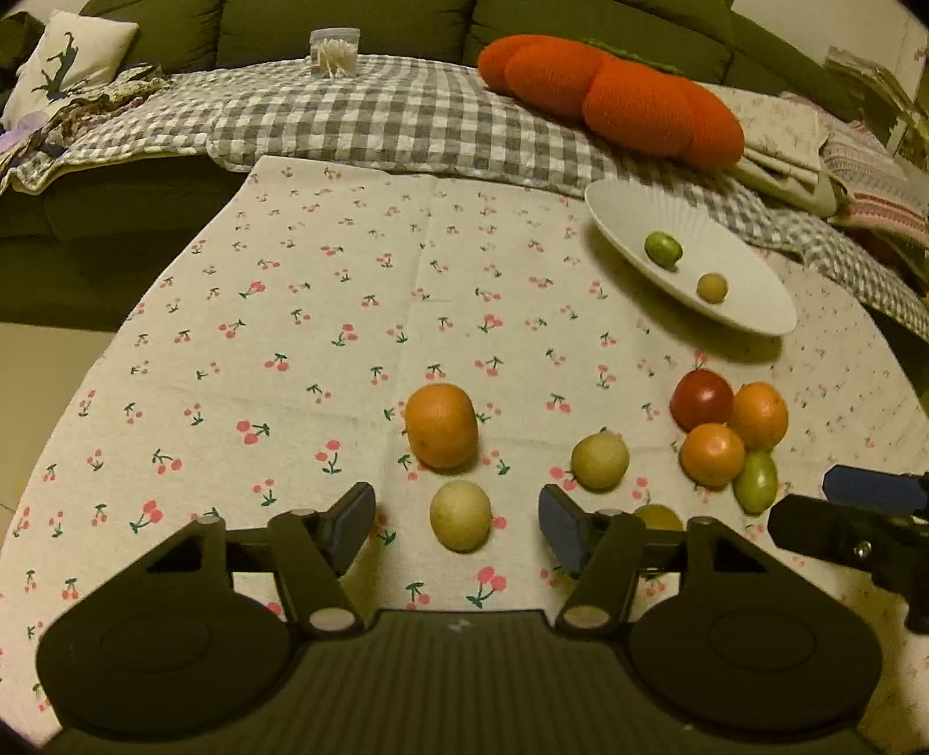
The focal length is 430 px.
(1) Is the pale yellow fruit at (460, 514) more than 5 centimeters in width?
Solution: No.
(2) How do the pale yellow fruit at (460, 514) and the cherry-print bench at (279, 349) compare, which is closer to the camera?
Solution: The pale yellow fruit.
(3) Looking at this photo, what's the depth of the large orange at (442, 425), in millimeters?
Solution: 174 millimeters.
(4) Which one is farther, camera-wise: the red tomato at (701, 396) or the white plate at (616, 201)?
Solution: The white plate.
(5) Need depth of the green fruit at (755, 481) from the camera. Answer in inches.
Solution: 7.4 inches.
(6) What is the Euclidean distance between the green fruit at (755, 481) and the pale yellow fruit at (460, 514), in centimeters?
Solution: 16.0 centimeters.
